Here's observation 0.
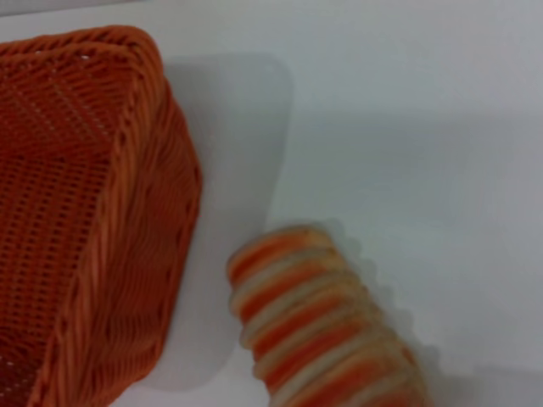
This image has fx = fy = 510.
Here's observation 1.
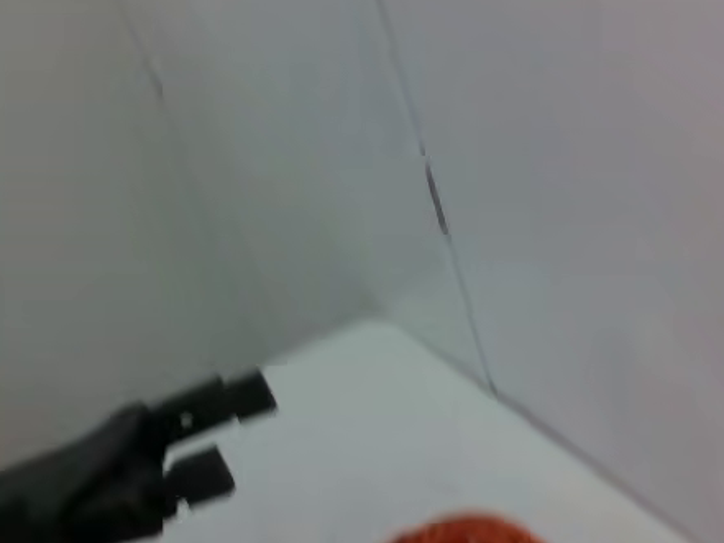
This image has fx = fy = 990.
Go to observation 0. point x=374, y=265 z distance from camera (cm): 28.4
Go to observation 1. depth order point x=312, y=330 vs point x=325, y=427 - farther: point x=312, y=330
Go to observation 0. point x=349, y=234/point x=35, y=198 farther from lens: point x=35, y=198
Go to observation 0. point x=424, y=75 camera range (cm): 30.2
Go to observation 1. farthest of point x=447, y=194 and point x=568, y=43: point x=447, y=194
